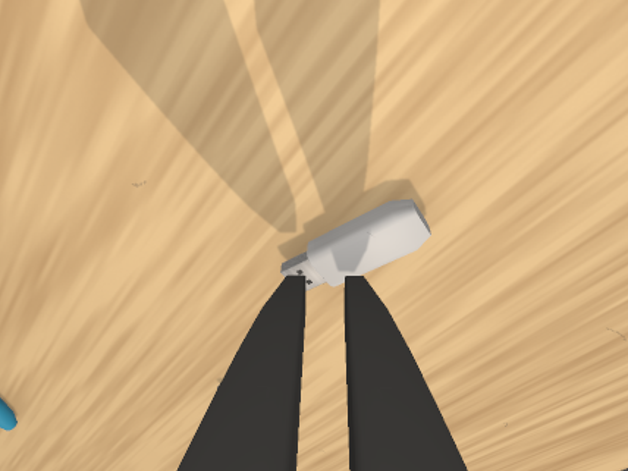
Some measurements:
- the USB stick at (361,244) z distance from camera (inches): 4.7
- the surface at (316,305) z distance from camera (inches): 6.0
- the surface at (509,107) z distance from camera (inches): 4.0
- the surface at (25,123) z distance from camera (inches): 4.4
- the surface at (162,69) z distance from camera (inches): 3.9
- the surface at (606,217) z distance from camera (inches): 4.8
